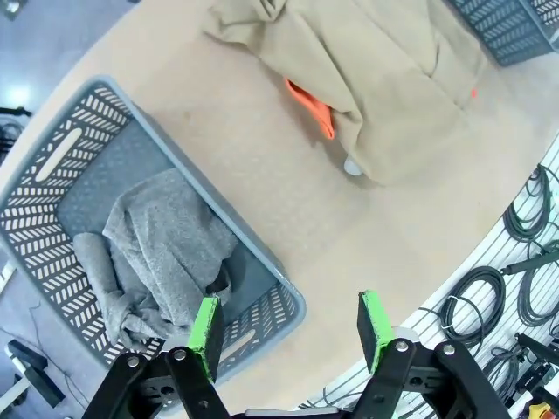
Of the spot at pixel column 402, row 352 and the spot at pixel column 31, row 63, which one is farther from the camera?
The spot at pixel column 31, row 63
Between the spot at pixel column 86, row 268 and the spot at pixel column 33, row 71, which is further from where the shot was taken?
The spot at pixel column 33, row 71
what is distance of the spot at pixel column 295, row 122 to the camera
0.379m
For this image, determine the depth of the spot at pixel column 210, row 129.
0.375m
How far are the spot at pixel column 86, row 268 and the spot at pixel column 33, row 71 from each other?
1.527m
